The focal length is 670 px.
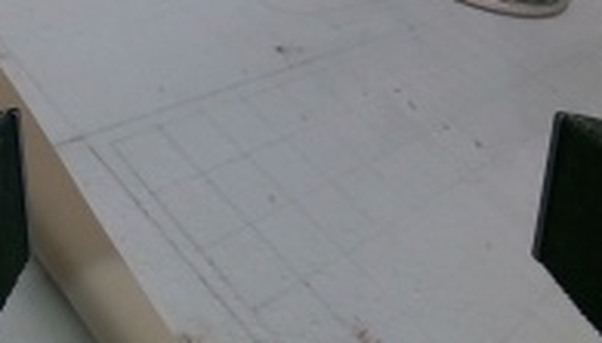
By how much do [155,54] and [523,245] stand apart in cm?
15.0

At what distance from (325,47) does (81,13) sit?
0.11 metres

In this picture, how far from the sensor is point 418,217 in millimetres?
236

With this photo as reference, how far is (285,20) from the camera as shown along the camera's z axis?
304 millimetres

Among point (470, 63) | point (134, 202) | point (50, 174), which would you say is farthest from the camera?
point (470, 63)

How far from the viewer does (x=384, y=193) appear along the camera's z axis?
23.9cm

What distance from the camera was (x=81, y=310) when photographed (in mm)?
154

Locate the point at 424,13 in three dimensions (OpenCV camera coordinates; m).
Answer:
(0.063, -0.082, 0.354)

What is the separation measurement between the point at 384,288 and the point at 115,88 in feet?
0.37

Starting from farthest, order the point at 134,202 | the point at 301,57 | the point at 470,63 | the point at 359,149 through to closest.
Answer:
the point at 470,63 → the point at 301,57 → the point at 359,149 → the point at 134,202

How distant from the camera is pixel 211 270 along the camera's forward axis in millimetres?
190

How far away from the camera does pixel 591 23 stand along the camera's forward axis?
42.0 centimetres

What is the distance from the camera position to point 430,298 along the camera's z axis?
211mm

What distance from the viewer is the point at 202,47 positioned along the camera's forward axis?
266 millimetres

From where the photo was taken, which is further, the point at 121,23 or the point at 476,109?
the point at 476,109

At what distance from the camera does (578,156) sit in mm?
98

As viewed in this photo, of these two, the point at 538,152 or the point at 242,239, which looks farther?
the point at 538,152

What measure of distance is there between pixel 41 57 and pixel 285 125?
0.09 metres

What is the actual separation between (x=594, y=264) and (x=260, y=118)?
16.3 centimetres

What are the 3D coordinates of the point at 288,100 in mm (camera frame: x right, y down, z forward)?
(-5, -28, 260)

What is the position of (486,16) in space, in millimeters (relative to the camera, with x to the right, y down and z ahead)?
(100, -85, 376)

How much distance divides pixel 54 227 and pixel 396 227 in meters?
0.11

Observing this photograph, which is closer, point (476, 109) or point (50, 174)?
point (50, 174)
